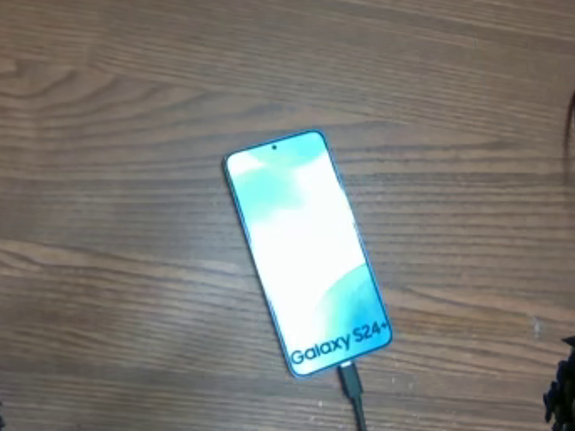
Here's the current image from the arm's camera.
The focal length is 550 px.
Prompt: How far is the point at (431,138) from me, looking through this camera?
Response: 416 mm from the camera.

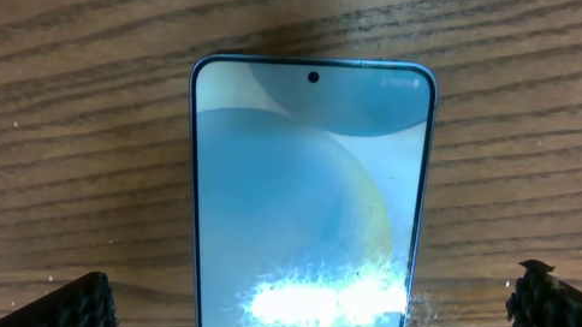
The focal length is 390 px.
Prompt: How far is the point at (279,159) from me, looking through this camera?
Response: 125 mm from the camera.

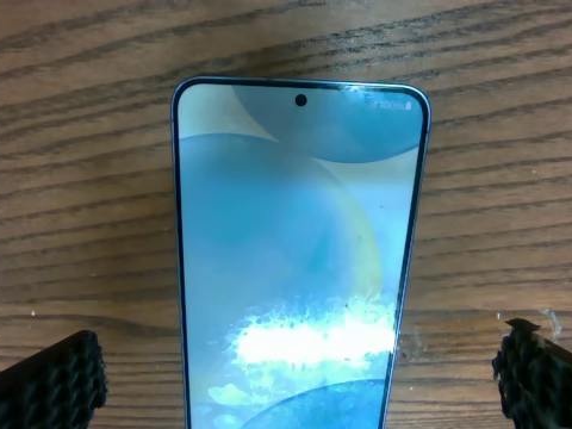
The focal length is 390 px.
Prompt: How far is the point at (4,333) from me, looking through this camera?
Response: 145 mm from the camera.

